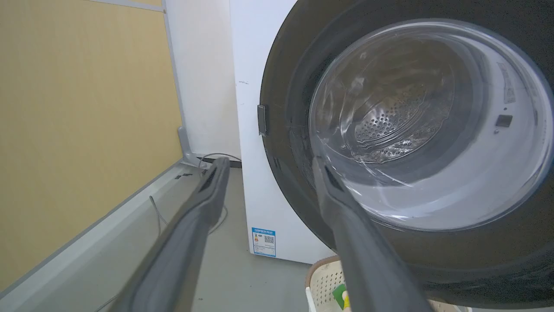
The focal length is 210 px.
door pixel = 411,129
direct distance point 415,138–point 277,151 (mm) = 288
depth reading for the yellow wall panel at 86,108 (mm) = 657
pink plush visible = False
